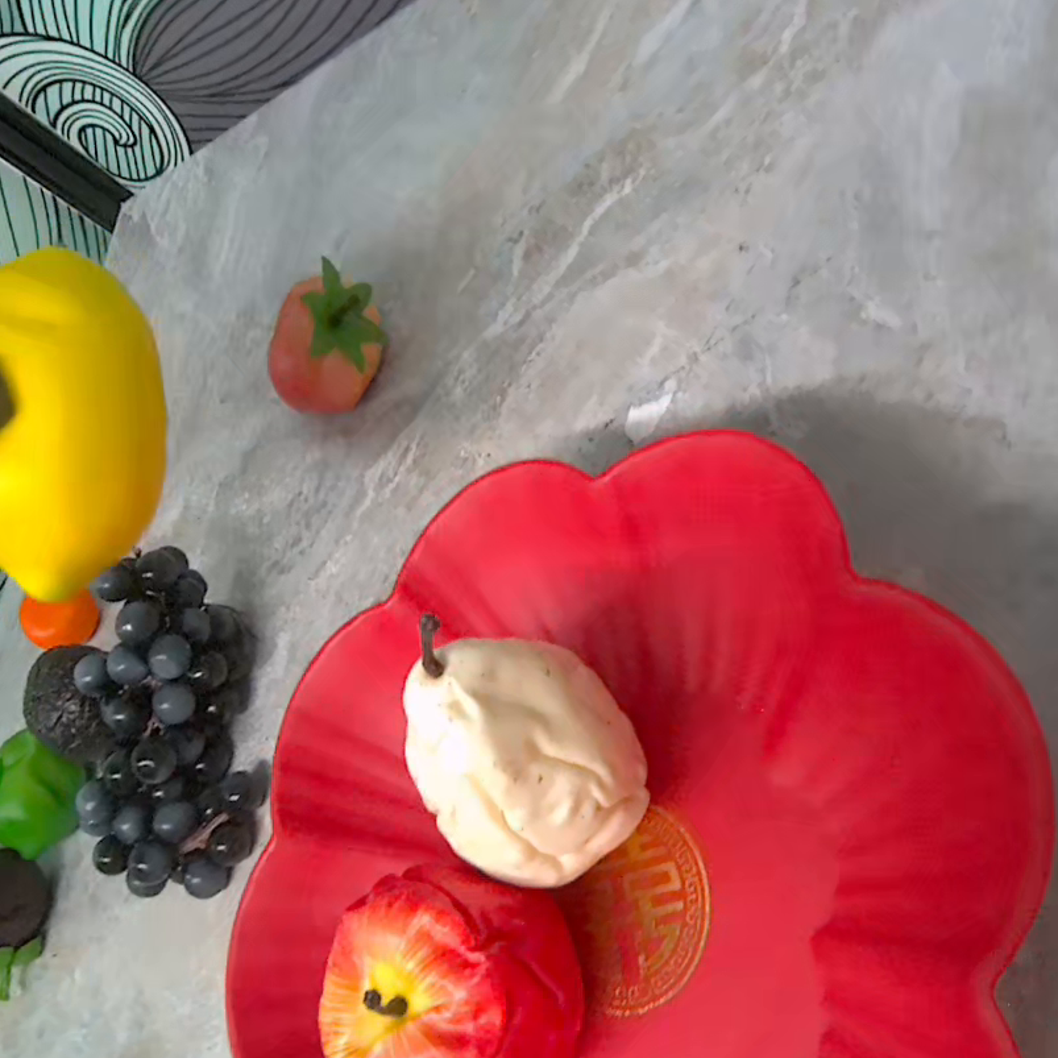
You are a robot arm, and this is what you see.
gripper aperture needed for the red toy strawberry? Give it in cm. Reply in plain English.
Approximately 5.4cm.

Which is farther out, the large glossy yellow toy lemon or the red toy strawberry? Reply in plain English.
It's the red toy strawberry.

